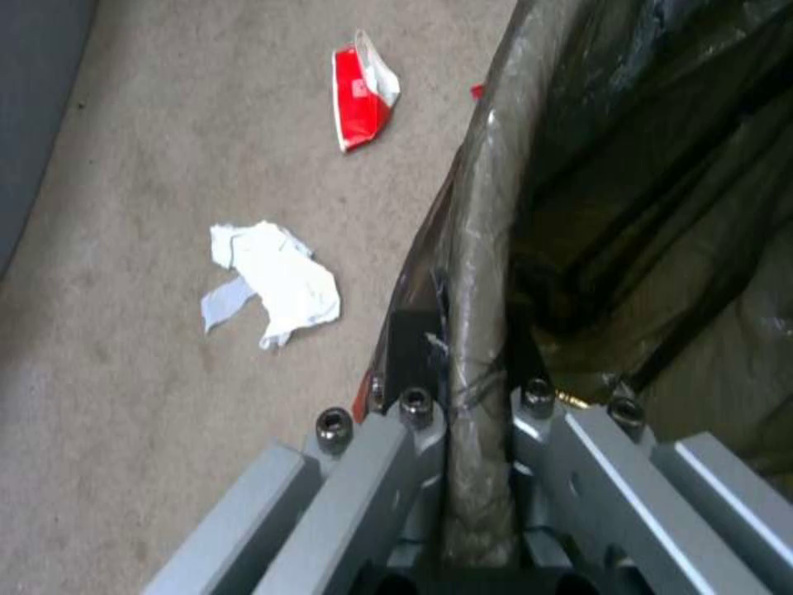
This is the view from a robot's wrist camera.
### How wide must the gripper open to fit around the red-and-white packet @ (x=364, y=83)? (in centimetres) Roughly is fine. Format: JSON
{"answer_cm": 10}

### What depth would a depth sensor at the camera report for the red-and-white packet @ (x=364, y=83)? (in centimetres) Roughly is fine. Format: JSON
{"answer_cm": 62}

